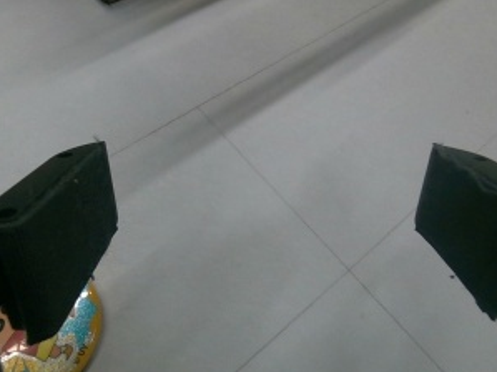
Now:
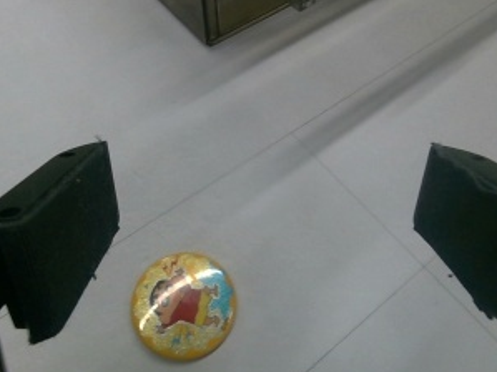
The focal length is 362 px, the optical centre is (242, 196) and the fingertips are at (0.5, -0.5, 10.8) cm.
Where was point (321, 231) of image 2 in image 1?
[225, 228]
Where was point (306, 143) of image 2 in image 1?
[214, 120]
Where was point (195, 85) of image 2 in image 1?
[89, 47]
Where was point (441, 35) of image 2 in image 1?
[381, 1]
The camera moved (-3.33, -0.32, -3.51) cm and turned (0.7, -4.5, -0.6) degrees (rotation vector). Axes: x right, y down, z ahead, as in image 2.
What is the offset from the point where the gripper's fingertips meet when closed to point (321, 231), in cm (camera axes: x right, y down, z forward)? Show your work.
In image 1: (225, 228)
Lens distortion: small
Without the rotation = (225, 228) rotated by (-0.7, 4.5, 0.6) degrees = (253, 232)
Shift in x = 253 - 321 = -68 px
Pixels from centre = 253 - 242 = 11 px
Depth = (focal length * move right - pixels from centre * move ahead) / shift = (362 * (-3.33) - 11 * (-3.51)) / (-68) = (-1205.46 - (-38.61)) / (-68) = -1166.85 / (-68) = 17.2 cm
Right of the camera = (x - centre x) * depth / focal length = (321 - 242) * 17.2 / 362 = 3.8 cm
Down from the camera = (y - centre y) * depth / focal length = (231 - 196) * 17.2 / 362 = 1.7 cm
Offset = (right, down, depth) - fingertips = (3.8, 1.7, 17.2) - (0.5, -0.5, 10.8) = (3.3, 2.2, 6.4) cm
If I closed now, would that point be between the fingertips? no
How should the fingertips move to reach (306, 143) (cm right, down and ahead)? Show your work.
In image 1: (214, 120)
Lens distortion: small
Without the rotation = (214, 120) rotated by (-0.7, 4.5, 0.6) degrees = (243, 125)
Shift in x = 243 - 306 = -63 px
Pixels from centre = 243 - 242 = 1 px
Depth = (focal length * move right - pixels from centre * move ahead) / shift = (362 * (-3.33) - 1 * (-3.51)) / (-63) = (-1205.46 - (-3.51)) / (-63) = -1201.95 / (-63) = 19.1 cm
Right of the camera = (x - centre x) * depth / focal length = (306 - 242) * 19.1 / 362 = 3.4 cm
Down from the camera = (y - centre y) * depth / focal length = (143 - 196) * 19.1 / 362 = -2.8 cm
Offset = (right, down, depth) - fingertips = (3.4, -2.8, 19.1) - (0.5, -0.5, 10.8) = (2.9, -2.3, 8.3) cm
If I closed now, would that point be between the fingertips? no
